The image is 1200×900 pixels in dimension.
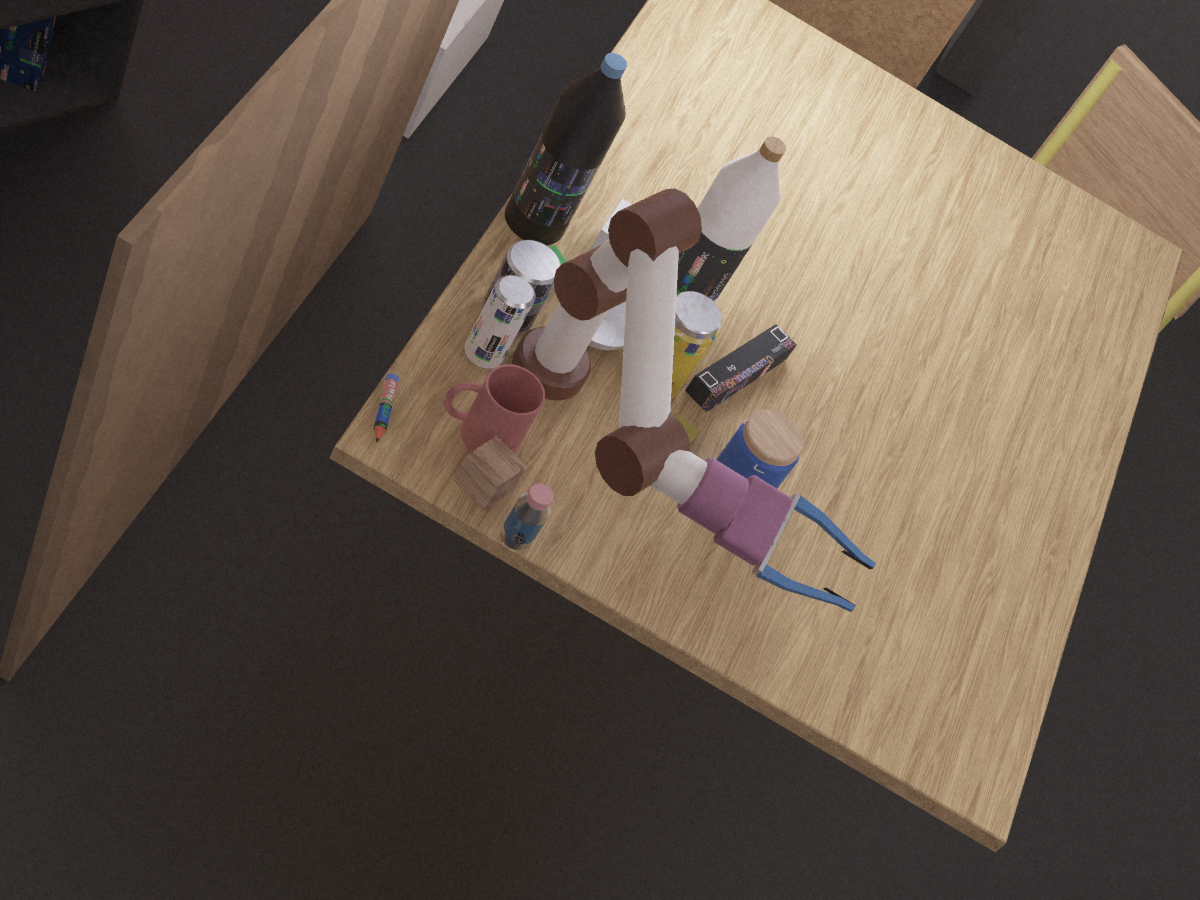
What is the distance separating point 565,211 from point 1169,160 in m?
1.474

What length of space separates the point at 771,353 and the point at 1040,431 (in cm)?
44.5

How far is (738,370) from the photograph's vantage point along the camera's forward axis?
8.839ft

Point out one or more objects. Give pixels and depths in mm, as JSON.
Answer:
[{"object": "box", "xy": [740, 368], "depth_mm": 2698}, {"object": "can", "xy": [499, 321], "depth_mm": 2505}]

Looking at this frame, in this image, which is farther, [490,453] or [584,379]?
[584,379]

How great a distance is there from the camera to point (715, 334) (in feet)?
8.462

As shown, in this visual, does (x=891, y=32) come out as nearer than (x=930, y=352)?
No

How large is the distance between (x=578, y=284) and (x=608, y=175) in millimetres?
475

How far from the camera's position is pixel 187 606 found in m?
3.284

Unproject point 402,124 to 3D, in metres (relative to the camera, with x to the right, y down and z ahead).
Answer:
(-0.362, -0.596, 3.679)

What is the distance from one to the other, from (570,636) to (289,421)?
2.065 ft

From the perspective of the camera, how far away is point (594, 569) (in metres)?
2.461

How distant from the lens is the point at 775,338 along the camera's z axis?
2755 millimetres

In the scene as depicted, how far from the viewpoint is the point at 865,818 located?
3532 mm

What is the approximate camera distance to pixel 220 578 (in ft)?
10.948

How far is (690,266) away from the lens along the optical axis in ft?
8.819

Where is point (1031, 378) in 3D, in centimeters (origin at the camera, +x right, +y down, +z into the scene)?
(63.5, -10.5, 295.5)

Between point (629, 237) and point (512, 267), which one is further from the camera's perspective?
point (512, 267)
